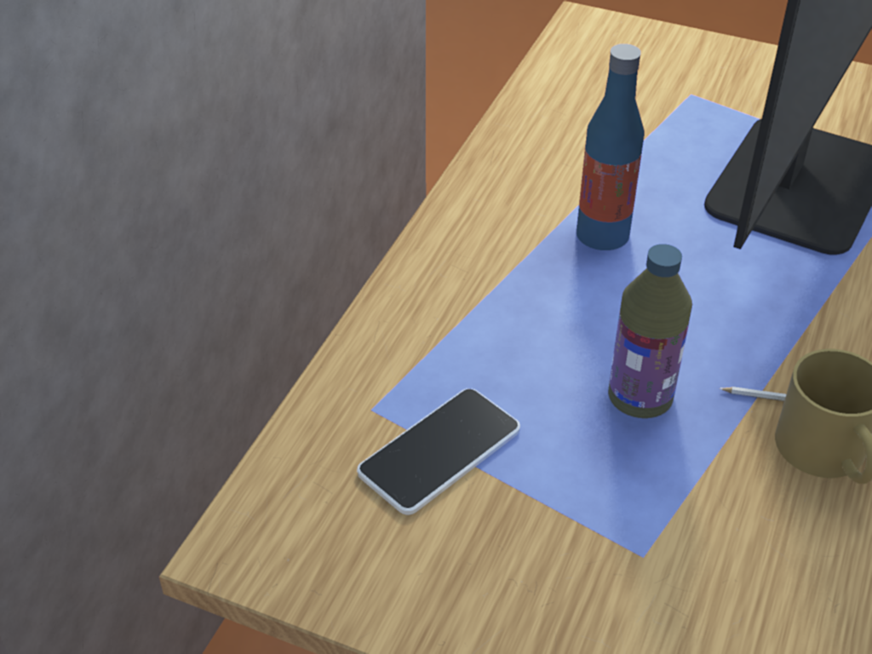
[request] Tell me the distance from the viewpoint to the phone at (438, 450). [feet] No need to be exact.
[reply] 4 feet
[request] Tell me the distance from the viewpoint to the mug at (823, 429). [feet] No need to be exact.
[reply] 4 feet
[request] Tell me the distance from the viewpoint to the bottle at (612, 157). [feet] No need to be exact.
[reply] 4 feet
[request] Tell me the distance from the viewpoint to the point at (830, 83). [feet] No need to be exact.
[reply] 4 feet
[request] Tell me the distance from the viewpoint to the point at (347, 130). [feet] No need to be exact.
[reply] 6 feet
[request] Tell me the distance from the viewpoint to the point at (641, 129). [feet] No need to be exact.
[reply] 4 feet
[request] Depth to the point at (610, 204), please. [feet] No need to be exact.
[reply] 4 feet
